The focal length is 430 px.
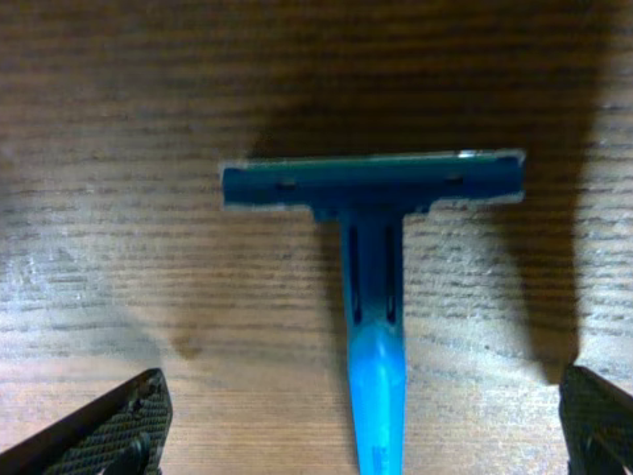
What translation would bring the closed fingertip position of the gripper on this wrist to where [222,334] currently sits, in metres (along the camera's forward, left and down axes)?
(0.001, 0.029, -0.013)

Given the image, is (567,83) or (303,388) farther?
(303,388)

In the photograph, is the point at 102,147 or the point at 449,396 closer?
the point at 102,147

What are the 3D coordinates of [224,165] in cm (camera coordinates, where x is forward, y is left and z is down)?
(7.2, 1.5, -1.2)

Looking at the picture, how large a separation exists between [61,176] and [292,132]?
0.04m

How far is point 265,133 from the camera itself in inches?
2.65

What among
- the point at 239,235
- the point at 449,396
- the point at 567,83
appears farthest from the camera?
the point at 449,396

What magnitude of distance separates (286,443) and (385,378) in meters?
0.06

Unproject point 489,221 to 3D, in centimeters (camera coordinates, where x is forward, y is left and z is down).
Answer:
(7.2, -3.0, -0.3)

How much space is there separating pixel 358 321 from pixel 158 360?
0.190 ft

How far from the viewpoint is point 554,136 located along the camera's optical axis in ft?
0.20

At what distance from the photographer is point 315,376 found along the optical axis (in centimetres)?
10.2

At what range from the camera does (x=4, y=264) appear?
3.52 inches

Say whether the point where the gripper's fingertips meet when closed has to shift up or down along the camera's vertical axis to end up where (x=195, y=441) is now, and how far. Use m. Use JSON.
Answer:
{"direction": "down", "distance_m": 0.023}

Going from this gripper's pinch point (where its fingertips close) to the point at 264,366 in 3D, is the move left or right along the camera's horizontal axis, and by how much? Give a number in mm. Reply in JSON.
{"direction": "left", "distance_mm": 20}

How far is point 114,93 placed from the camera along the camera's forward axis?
66 mm

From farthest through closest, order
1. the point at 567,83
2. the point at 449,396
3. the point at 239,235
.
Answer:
the point at 449,396, the point at 239,235, the point at 567,83

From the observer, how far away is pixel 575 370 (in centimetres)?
8.2

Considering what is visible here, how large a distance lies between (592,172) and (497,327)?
0.04 m

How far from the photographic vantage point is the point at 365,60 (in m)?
0.06

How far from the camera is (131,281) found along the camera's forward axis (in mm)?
89

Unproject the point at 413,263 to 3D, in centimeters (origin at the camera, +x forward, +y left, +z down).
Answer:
(7.9, -1.8, 0.5)

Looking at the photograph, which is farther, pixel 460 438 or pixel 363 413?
pixel 460 438

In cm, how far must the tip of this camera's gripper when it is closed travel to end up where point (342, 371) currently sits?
0.7

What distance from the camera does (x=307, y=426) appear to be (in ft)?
0.38

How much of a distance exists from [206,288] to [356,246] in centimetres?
3.8

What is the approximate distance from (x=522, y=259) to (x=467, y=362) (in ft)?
0.10
